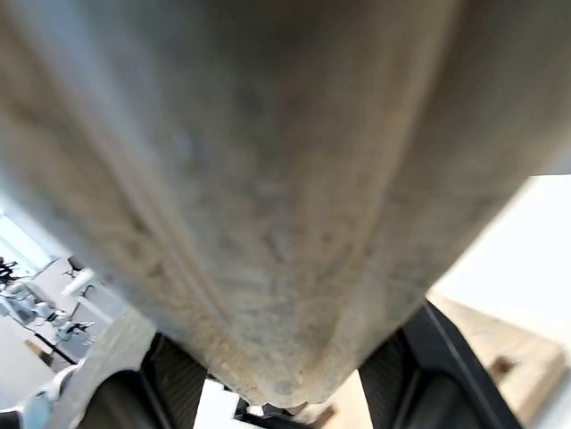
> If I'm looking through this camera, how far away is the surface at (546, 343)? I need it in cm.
21.9 cm
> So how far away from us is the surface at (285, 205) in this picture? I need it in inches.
1.7 in
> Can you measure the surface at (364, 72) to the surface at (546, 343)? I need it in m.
0.298 m
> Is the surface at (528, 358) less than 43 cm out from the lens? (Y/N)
Y
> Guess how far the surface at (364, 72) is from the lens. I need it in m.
0.036 m
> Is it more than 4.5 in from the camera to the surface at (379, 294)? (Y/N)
N
